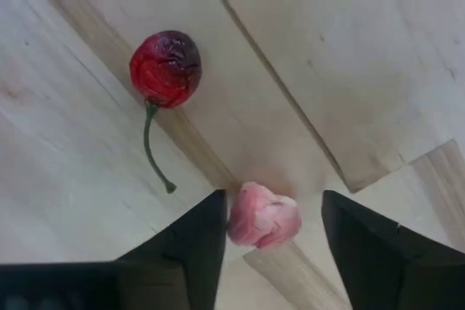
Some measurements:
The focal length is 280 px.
From the hand camera, give the thin green stem near 147,138's vertical offset from the gripper centerline. (Unit: millimeters) Use signs: + is up.
24

depth of the thin green stem near 147,138
(Unit: millimeters)
107

So is the thin green stem near 147,138 left of the fingers, or right of them?
left

